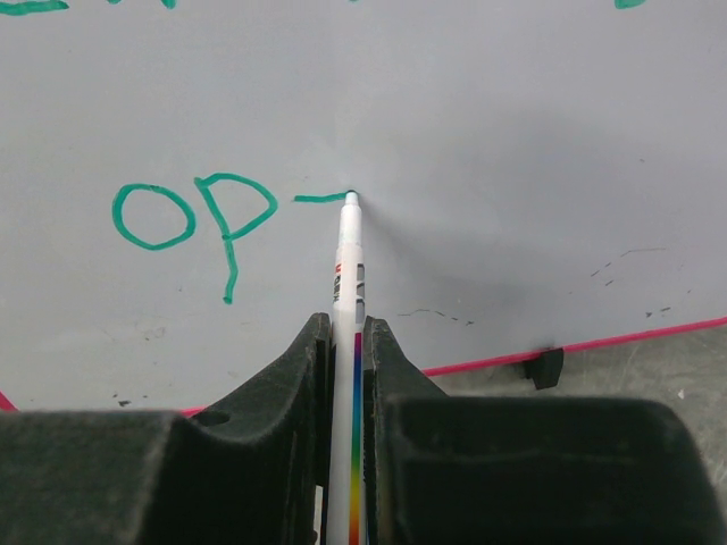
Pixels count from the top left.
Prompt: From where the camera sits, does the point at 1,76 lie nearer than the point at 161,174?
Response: yes

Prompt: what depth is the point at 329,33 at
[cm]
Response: 15.4 centimeters, roughly.

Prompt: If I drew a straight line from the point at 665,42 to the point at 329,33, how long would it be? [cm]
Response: The distance is about 11.8 centimeters.

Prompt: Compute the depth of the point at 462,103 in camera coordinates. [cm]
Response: It's roughly 17.6 centimeters from the lens.

